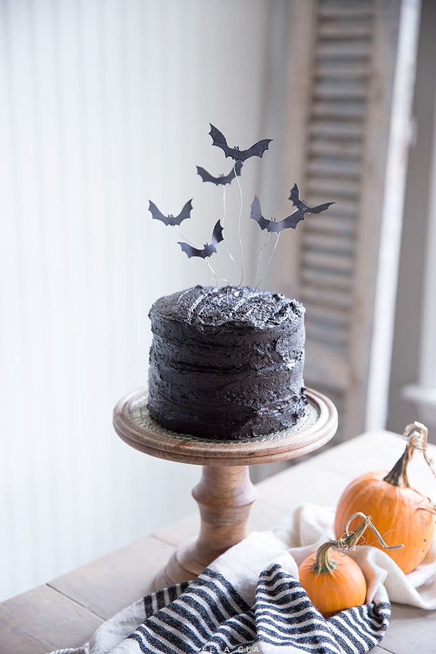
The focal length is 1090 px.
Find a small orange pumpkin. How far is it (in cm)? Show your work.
Location: (337, 571)
Edges: (319, 611), (363, 514)
Size in pixels = √((363 − 319)² + (611 − 514)²) = 107 px
Physical size ≈ 12.6 cm
Distance = focal length × physical size ÷ size in pixels = 1090 × 12.6 ÷ 107 = 128.4 cm
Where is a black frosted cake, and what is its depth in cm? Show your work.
Location: (227, 361)
Edges: (149, 367), (302, 358)
Size in pixels = √((302 − 149)² + (367 − 358)²) = 153 px
Physical size ≈ 18.5 cm
Distance = focal length × physical size ÷ size in pixels = 1090 × 18.5 ÷ 153 = 131.8 cm
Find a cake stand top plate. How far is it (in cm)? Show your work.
Location: (220, 449)
Edges: (115, 431), (333, 435)
Size in pixels = √((333 − 115)² + (435 − 431)²) = 218 px
Physical size ≈ 26.2 cm
Distance = focal length × physical size ÷ size in pixels = 1090 × 26.2 ÷ 218 = 131.0 cm
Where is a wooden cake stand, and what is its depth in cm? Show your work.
Location: (220, 472)
Edges: (155, 581), (335, 414)
Size in pixels = √((335 − 155)² + (581 − 414)²) = 246 px
Physical size ≈ 31.2 cm
Distance = focal length × physical size ÷ size in pixels = 1090 × 31.2 ÷ 246 = 138.2 cm
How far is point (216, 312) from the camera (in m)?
1.326
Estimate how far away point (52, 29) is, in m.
1.798
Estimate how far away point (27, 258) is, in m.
1.846
